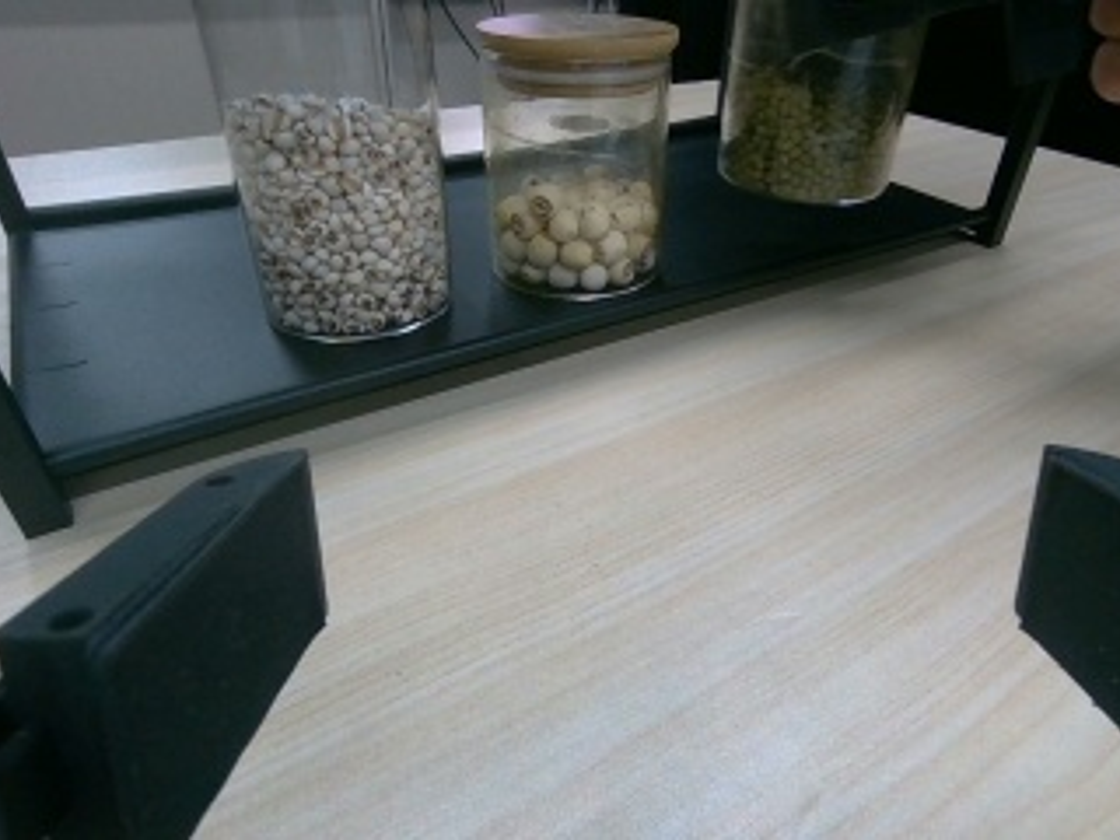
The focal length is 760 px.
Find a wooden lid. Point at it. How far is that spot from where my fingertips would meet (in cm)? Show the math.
Where the fingertips would meet: at (673, 471), depth ≈ 11.4 cm
Wooden lid: at (568, 36), depth ≈ 23.9 cm
Forward = object depth - fingertip depth = 23.9 - 11.4 = 12.5 cm
Right of the fingertips ≈ -2.2 cm
Down from the fingertips ≈ -12.9 cm
Distance = sqrt(forward^2 + right^2 + down^2) = sqrt(12.5^2 + (-2.2)^2 + (-12.9)^2) = 18.1 cm
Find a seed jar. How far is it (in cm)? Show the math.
Position in the image: (824, 54)
Edge pixels: (727, 86), (904, 108)
Size in the image = sqrt((904 - 727)^2 + (108 - 86)^2) = 178 px
True size ≈ 6.5 cm
Depth = focal length * true size / size in the image = 760 * 6.5 / 178 = 27.8 cm
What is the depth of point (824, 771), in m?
0.140
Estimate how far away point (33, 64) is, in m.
1.280
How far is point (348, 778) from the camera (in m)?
0.136
